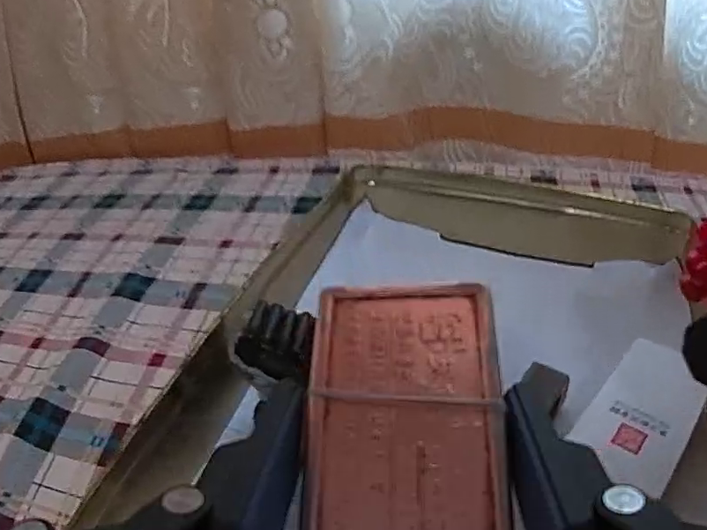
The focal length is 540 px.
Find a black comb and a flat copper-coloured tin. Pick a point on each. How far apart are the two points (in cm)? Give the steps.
Black comb: at (273, 343), depth ≈ 18.1 cm
Flat copper-coloured tin: at (405, 436), depth ≈ 10.5 cm
Difference in the image plane ≈ 4.6 cm
Depth difference = 18.1 - 10.5 = 7.6 cm
Straight-line distance = √(difference in the image plane² + depth difference²) = √(4.6² + 7.6²) = 8.9 cm
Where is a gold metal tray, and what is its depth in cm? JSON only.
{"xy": [507, 211], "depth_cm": 30.1}
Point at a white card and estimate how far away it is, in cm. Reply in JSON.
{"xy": [639, 418], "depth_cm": 17.5}
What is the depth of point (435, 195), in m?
0.306
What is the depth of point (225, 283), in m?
0.295
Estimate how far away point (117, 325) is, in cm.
25.9
